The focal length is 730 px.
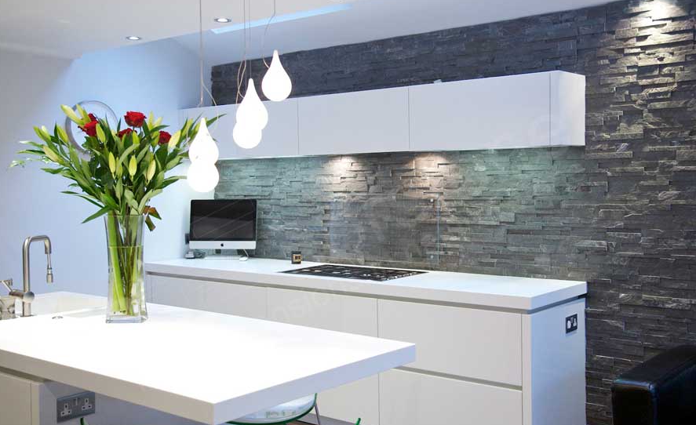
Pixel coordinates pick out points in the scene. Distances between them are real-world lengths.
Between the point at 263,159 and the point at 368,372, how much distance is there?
3693mm

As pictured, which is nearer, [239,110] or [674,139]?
[239,110]

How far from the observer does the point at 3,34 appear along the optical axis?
438 centimetres

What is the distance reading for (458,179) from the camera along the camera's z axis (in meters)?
4.69

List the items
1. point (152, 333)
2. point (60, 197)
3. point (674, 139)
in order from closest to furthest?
point (152, 333) < point (674, 139) < point (60, 197)

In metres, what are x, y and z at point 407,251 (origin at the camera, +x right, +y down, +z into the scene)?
(0.40, 0.26, 4.95)

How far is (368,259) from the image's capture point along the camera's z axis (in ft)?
16.9

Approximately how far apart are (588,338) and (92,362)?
2.93 m

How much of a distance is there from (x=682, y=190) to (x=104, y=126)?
2894mm

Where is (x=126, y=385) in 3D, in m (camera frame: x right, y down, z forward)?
(-0.59, 0.46, 1.97)

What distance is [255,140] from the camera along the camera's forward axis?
102 inches

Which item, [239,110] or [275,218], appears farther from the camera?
[275,218]

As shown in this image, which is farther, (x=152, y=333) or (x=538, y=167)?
(x=538, y=167)

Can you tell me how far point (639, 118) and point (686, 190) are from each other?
46 centimetres

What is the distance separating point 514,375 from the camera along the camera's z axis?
3.75 meters

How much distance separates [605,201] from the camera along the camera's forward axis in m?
4.11

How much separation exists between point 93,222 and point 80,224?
116 mm

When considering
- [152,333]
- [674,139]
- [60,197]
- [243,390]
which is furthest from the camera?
[60,197]

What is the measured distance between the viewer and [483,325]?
385 centimetres

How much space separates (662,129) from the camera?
391cm

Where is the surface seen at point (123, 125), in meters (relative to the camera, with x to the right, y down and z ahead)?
(-1.68, -0.66, 5.51)

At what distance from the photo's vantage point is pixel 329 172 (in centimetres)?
534

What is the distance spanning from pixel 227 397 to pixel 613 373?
2.93 metres
